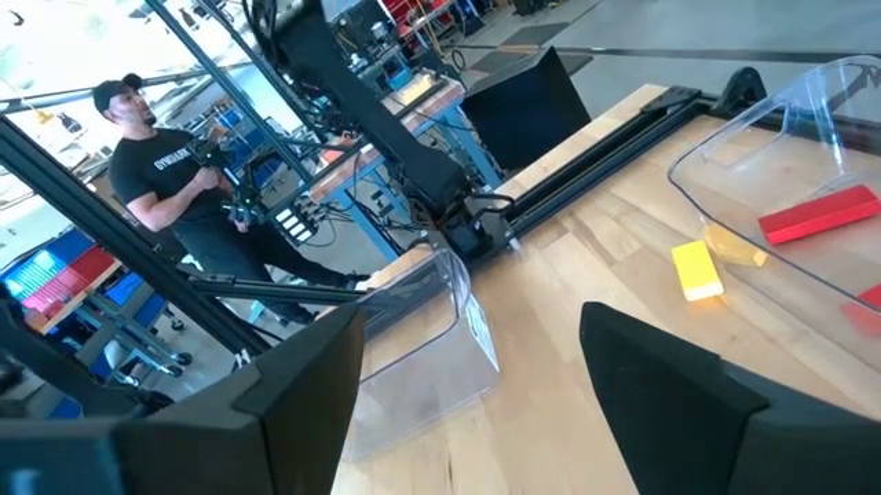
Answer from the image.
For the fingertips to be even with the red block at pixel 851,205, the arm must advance 25cm.
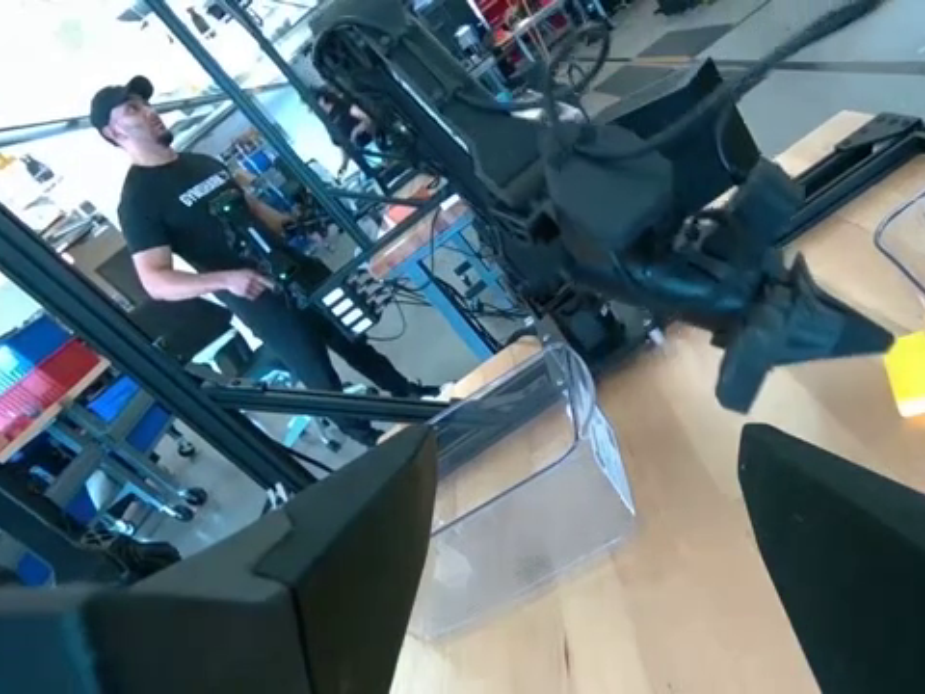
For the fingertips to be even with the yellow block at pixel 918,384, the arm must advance 26cm.
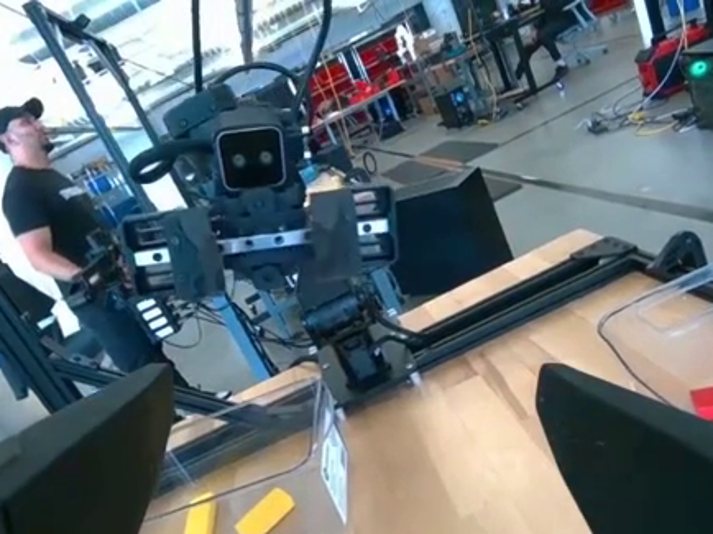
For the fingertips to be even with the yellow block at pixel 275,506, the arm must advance 28cm.
